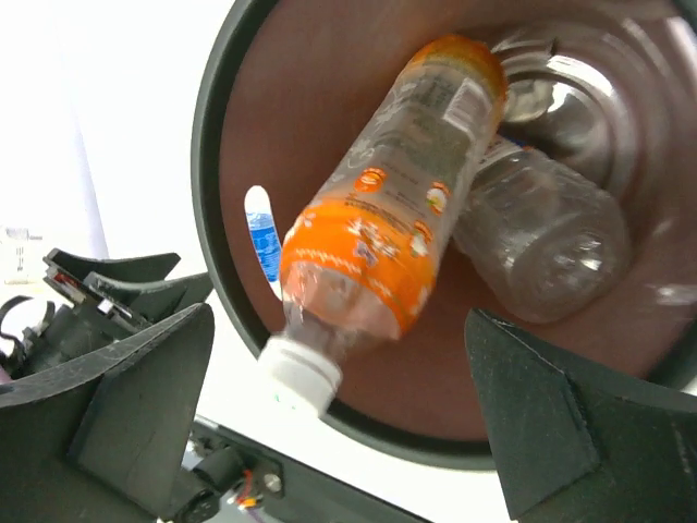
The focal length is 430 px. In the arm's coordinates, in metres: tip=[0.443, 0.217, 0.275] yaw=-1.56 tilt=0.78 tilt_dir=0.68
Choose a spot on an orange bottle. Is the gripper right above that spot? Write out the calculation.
Orange bottle: at (392, 218)
Where the gripper would land: (374, 290)
Gap right in the picture: about -0.002 m
Gap up in the picture: about 0.027 m
Picture right, in the arm's axes = (cos(yaw), sin(yaw)) = (cos(-1.56), sin(-1.56)) = (0.011, -1.000)
Picture up, in the arm's axes = (-sin(yaw), cos(yaw)) = (1.000, 0.011)
Move = gap right * picture right + gap up * picture up = -0.002 * (0.011, -1.000) + 0.027 * (1.000, 0.011) = (0.027, 0.002) m
New position = tip + move = (0.443, 0.217) + (0.027, 0.002) = (0.470, 0.219) m
Distance to move = sqrt(0.027^2 + 0.002^2) = 0.027 m
Lined up (within 0.02 m)? 0.027 >= 0.02, so no
